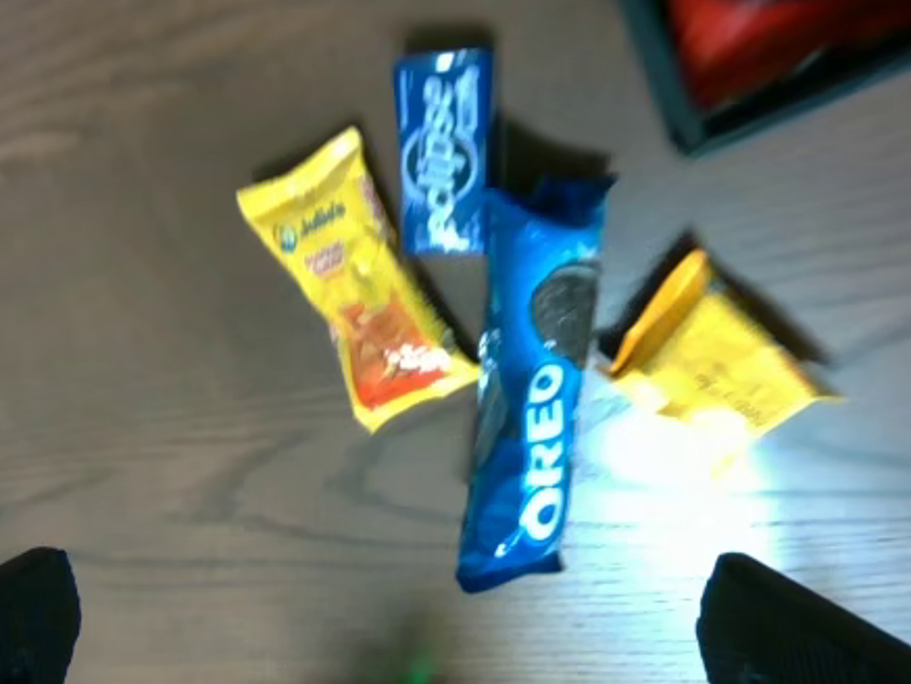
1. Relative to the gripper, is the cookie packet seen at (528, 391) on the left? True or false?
false
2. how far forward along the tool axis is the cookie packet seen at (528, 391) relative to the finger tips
It's 163 millimetres.
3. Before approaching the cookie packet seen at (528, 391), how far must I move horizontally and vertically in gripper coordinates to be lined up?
Move the gripper 58 millimetres to the right and 61 millimetres down.
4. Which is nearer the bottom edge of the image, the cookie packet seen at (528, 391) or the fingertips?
The fingertips are nearer the bottom of the image than the cookie packet seen at (528, 391).
